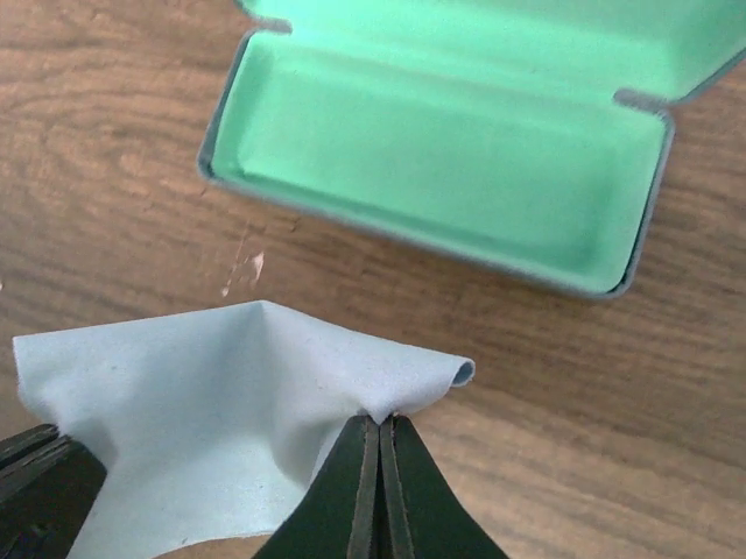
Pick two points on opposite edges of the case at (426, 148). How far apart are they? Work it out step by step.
Real span: about 16.7 cm
Edge pixels: (202, 148), (668, 148)
Span in pixels = 668 - 202 = 466 px
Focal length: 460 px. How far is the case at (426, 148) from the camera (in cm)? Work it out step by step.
Depth = focal length * real span / span in pixels = 460 * 16.7 / 466 = 16.5 cm
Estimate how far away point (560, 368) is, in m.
0.160
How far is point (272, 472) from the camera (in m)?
0.125
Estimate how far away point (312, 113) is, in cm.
18.7
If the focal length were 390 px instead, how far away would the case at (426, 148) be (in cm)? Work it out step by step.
Depth = focal length * real span / span in pixels = 390 * 16.7 / 466 = 14.0 cm
